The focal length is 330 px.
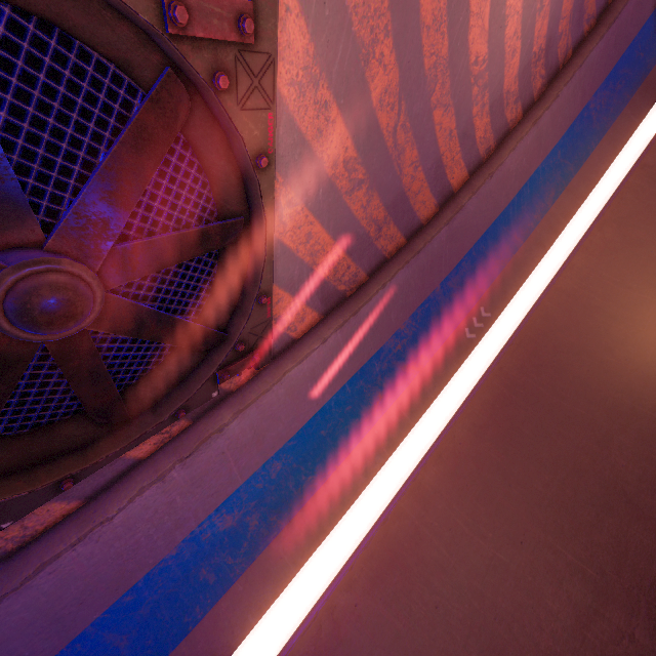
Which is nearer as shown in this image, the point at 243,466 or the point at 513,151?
the point at 243,466

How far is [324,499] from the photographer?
820 cm

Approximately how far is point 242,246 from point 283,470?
5.57m

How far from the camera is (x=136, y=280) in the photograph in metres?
4.17

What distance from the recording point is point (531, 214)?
492 inches

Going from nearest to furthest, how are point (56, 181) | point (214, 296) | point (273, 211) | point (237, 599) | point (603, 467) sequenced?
point (56, 181)
point (273, 211)
point (214, 296)
point (237, 599)
point (603, 467)

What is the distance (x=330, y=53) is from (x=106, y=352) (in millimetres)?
5586

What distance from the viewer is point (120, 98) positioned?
318 cm

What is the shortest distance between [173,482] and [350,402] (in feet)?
15.2

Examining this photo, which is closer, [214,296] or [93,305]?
[93,305]

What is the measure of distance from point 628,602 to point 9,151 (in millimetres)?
12787

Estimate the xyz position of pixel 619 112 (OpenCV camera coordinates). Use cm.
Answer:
(1193, -883, 1342)

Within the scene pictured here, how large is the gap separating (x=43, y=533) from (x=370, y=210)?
8.94 metres

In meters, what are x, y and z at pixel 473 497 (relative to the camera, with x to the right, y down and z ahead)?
(3.81, 4.46, 8.62)

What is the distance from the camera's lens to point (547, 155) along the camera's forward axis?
1252cm

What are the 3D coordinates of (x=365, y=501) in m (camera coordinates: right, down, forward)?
(1.01, 4.71, 8.90)

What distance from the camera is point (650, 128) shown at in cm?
1383

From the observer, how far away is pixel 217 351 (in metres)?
5.46

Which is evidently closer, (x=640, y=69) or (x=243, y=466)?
(x=243, y=466)

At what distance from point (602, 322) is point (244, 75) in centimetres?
1285

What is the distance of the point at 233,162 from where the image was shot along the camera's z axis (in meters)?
4.09

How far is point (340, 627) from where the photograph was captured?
276 inches

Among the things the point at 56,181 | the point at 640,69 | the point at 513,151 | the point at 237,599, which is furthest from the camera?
the point at 640,69
